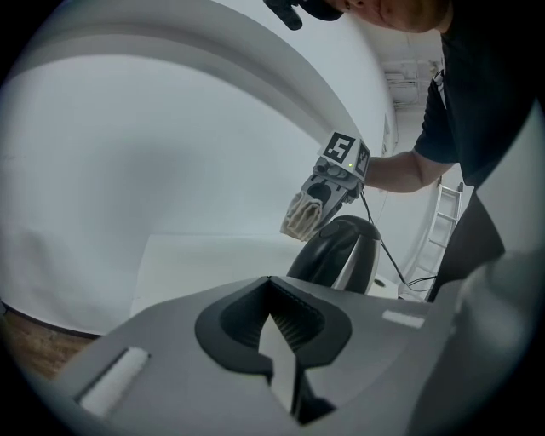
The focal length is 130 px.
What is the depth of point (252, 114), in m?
0.382
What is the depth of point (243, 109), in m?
0.357
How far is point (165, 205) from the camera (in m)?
0.333
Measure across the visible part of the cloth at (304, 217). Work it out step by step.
Physical size ~ 6.1 cm
Opposite edges: (288, 209), (317, 224)
Apparent size = sqrt((317 - 288)**2 + (224 - 209)**2) = 33 px
